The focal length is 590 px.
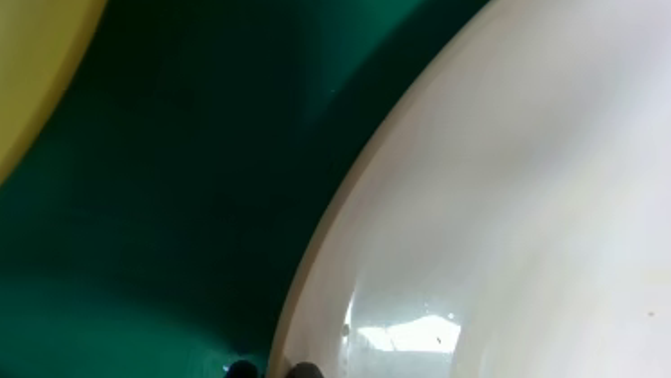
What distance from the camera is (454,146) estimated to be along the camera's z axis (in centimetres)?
9.1

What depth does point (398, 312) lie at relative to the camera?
0.331ft

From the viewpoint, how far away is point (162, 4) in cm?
8.4

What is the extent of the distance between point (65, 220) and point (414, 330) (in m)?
0.062

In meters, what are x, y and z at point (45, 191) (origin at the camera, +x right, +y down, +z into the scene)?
(-0.047, 0.000, 0.090)

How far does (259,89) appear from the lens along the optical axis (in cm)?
8.9

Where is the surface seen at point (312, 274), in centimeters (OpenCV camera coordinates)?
(-0.4, 1.4, 9.5)

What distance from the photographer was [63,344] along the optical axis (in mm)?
99

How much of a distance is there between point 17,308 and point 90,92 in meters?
0.041

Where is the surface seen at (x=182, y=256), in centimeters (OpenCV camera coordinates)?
(-2.6, 1.1, 9.6)

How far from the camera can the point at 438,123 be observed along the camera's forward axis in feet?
0.295

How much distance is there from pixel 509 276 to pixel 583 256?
0.013m

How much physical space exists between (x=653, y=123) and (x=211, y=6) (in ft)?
0.229

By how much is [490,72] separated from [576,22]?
1.4cm

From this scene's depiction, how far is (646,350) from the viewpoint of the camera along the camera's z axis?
112mm

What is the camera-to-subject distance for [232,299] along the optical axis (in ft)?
0.327

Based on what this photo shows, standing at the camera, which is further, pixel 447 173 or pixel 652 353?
pixel 652 353

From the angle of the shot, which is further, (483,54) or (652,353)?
(652,353)

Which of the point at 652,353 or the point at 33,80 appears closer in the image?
the point at 33,80

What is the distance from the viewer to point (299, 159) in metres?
0.093

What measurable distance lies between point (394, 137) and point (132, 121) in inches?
1.60
